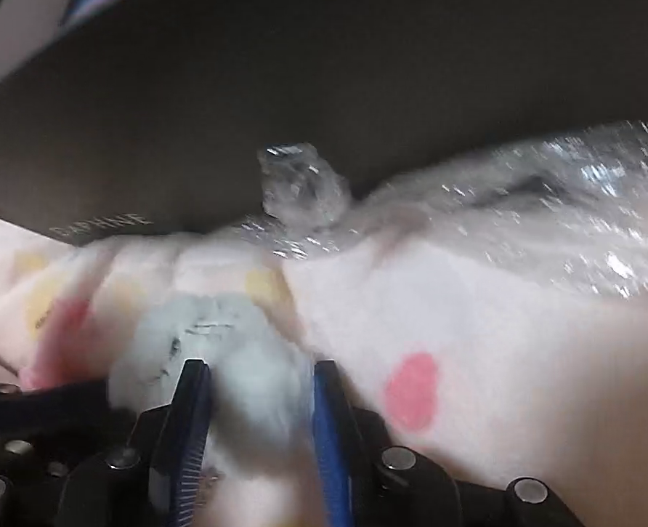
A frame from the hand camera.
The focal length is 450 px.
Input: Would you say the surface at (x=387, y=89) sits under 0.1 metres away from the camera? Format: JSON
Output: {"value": true}
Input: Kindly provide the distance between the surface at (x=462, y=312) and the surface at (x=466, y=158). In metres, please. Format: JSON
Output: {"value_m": 0.038}
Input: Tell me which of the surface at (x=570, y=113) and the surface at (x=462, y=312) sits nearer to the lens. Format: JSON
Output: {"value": "surface at (x=570, y=113)"}
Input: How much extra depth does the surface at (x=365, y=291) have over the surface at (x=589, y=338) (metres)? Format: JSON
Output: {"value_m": 0.030}
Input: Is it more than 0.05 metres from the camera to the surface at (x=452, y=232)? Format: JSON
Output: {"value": true}
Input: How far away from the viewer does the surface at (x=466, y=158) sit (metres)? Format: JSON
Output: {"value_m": 0.103}
